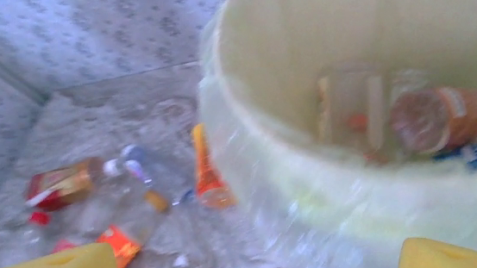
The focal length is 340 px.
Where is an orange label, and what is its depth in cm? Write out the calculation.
Pixel: (125, 247)
Opposite edges: (101, 235), (131, 260)
Apparent span = √((131 - 101)² + (260 - 235)²) = 39 px
Physical span ≈ 5.7 cm
Distance from the camera = focal length × physical span / apparent span = 340 × 5.7 / 39 = 49.7 cm
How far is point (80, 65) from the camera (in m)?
0.791
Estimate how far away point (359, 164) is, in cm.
14.8
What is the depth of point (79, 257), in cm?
7.9
